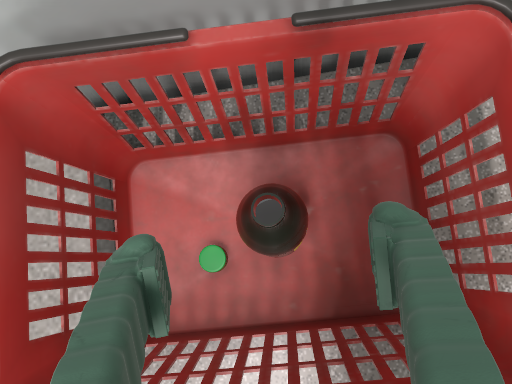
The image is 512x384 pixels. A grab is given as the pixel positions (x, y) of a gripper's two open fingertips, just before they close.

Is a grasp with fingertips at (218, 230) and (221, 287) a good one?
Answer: Yes

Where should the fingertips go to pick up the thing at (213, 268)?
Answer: [[198, 241], [228, 278]]

